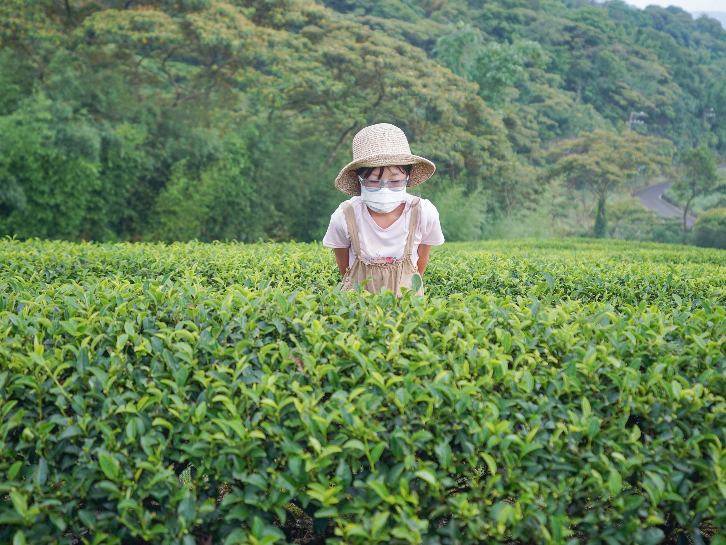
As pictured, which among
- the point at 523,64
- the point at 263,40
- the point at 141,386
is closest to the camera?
the point at 141,386

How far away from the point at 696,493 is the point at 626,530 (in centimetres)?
25

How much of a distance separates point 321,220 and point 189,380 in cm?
1485

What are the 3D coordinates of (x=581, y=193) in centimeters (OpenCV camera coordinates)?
(1151, -414, 2874)

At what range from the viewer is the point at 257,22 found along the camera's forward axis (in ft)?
48.3

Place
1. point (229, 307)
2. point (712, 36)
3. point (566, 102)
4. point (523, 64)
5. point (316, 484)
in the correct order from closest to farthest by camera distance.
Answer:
point (316, 484)
point (229, 307)
point (523, 64)
point (566, 102)
point (712, 36)

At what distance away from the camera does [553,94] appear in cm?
3060

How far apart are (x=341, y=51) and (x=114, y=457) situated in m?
14.6

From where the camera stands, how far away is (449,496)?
210 centimetres

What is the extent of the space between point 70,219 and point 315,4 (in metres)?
8.62

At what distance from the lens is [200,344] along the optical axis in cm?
193

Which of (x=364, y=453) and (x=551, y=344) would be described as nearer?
(x=364, y=453)

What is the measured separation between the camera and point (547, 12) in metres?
35.8

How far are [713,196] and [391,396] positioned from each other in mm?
30070

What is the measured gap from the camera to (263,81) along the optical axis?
1445cm

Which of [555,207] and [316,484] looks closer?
[316,484]

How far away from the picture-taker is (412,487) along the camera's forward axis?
1.63 metres

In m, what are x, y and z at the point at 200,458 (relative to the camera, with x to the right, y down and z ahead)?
(-0.49, 0.56, 1.67)

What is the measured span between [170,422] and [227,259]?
2.94 m

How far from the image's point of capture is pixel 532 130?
27.6 m

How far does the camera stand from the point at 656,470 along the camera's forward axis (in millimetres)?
1613

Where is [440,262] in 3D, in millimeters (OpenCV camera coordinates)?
(650, -80, 4621)

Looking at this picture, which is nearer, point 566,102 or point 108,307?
point 108,307
